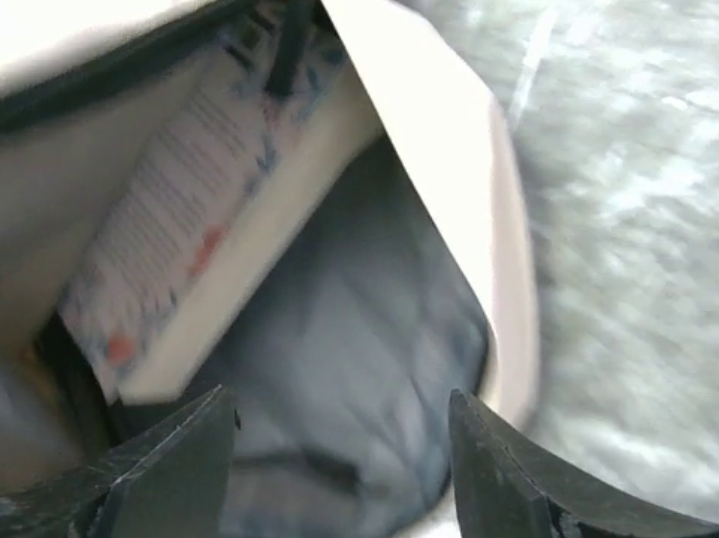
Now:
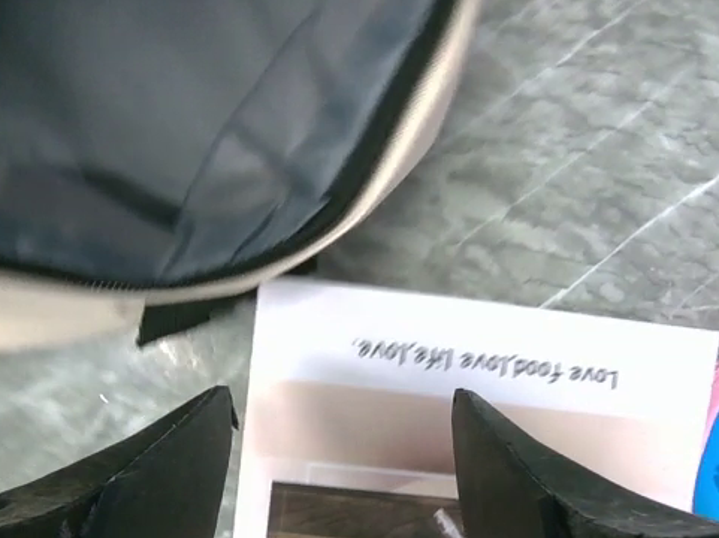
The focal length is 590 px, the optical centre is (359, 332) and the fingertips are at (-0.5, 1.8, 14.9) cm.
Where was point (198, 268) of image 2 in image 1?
[367, 535]
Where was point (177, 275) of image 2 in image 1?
out of view
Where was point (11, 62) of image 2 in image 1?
[246, 382]
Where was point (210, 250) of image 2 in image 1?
[373, 520]
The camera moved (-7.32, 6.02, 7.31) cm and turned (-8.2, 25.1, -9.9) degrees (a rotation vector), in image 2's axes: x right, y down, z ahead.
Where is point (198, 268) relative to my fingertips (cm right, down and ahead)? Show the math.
Match in image 1: (367, 535)
Lens distortion: small
With the camera's turn undone = (367, 535) rotated by (8.2, -25.1, 9.9) degrees = (67, 435)
Disparity in y = 435 - 268 = 167 px
Pixels from centre = 435 - 332 = 103 px
Depth = (focal length × move down - pixels from centre × move ahead) / disparity = (590 × 6.02 - 103 × 7.31) / 167 = (3551.8 - 752.93) / 167 = 2798.87 / 167 = 16.8 cm
Right of the camera = (x - centre x) × depth / focal length = (198 - 359) × 16.8 / 590 = -4.6 cm
Down from the camera = (y - centre y) × depth / focal length = (268 - 332) × 16.8 / 590 = -1.8 cm
Offset = (right, down, depth) - fingertips = (-4.6, -1.8, 16.8) - (-0.5, 1.8, 14.9) = (-4.1, -3.6, 1.9) cm
If I closed now, would that point be between the fingertips? no
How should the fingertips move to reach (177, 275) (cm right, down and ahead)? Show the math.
Match in image 1: out of view, so can't triangulate
Depth ≈ 16.3 cm
Right of the camera = (x - centre x) × depth / focal length = (177 - 359) × 16.3 / 590 = -5.0 cm
Down from the camera = (y - centre y) × depth / focal length = (275 - 332) × 16.3 / 590 = -1.6 cm
Offset = (right, down, depth) - fingertips = (-5.0, -1.6, 16.3) - (-0.5, 1.8, 14.9) = (-4.5, -3.4, 1.4) cm
If I closed now, would that point be between the fingertips? no
